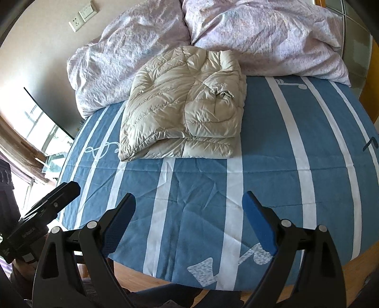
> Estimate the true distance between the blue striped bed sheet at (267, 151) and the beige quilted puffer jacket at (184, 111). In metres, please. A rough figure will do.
0.16
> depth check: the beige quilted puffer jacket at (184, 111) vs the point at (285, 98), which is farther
point at (285, 98)
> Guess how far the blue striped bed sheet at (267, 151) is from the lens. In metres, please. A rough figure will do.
0.24
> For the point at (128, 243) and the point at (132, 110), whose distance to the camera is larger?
point at (132, 110)
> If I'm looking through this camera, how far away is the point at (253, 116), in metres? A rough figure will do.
0.29
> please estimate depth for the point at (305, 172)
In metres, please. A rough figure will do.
0.19
